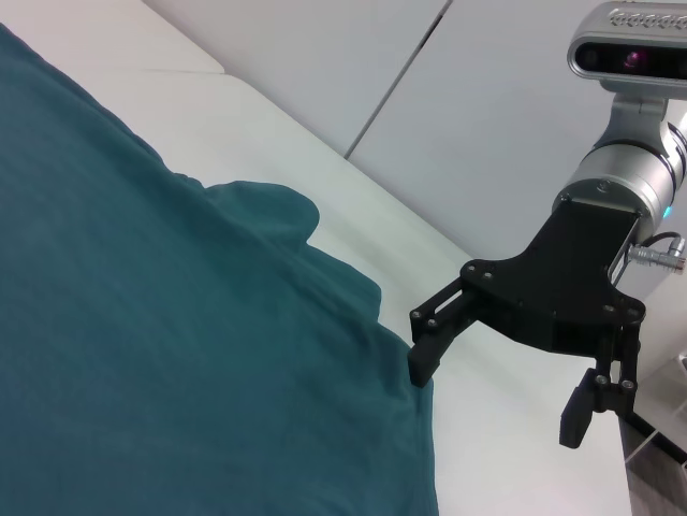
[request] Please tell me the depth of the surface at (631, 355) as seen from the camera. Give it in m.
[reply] Roughly 0.345 meters
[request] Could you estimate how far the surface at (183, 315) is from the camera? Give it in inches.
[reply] Roughly 14.8 inches
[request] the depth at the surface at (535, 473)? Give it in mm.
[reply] Roughly 470 millimeters
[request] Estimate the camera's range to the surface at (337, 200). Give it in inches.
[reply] Roughly 27.0 inches
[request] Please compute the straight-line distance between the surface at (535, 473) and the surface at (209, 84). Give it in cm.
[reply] Roughly 53.2 centimeters
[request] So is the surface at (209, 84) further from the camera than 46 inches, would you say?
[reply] No
